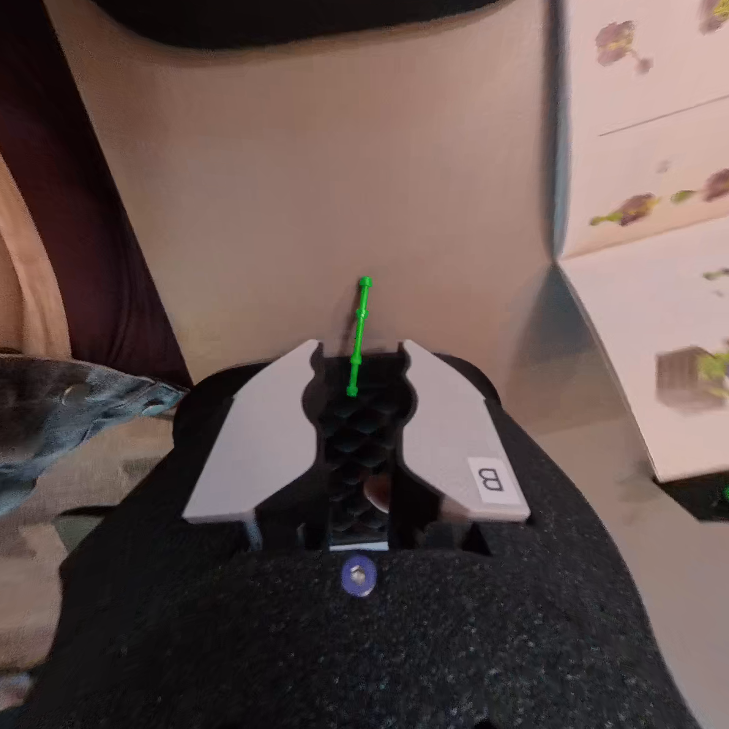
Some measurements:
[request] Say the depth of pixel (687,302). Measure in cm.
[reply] 12.8 centimeters.
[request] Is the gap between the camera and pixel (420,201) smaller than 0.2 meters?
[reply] Yes.
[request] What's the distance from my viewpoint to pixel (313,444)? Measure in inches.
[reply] 3.1 inches.
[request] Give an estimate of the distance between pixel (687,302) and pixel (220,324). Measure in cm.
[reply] 21.1 centimeters.
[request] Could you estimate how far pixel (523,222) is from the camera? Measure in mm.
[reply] 140 millimeters.
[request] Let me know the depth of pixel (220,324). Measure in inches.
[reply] 6.1 inches.
